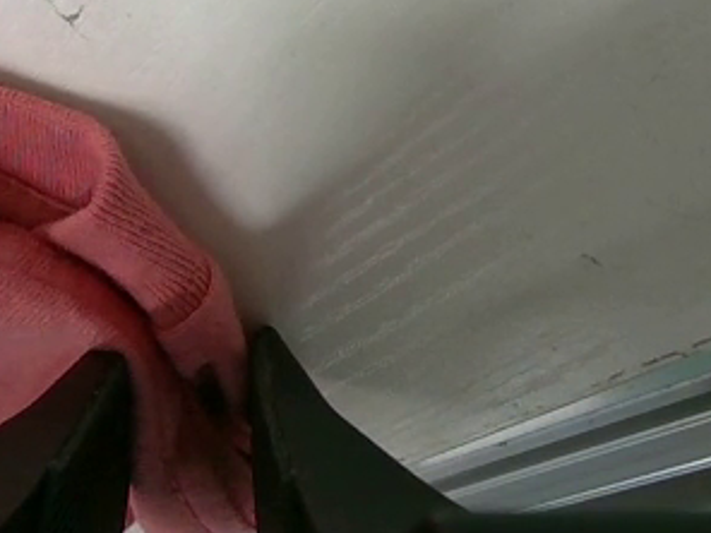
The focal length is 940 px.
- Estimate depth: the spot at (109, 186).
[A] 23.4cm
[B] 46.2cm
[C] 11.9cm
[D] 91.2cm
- [C]
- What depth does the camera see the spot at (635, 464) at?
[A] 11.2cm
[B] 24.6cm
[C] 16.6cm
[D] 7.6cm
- [C]
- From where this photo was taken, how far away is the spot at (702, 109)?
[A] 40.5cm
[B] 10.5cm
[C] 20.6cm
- [B]
